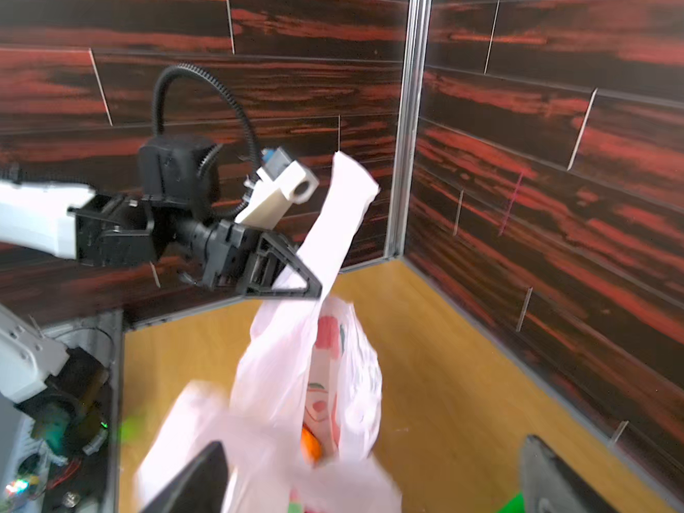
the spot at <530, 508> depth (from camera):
8cm
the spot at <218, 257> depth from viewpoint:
35cm
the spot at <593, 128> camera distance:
49cm
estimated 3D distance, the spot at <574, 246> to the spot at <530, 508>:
59cm
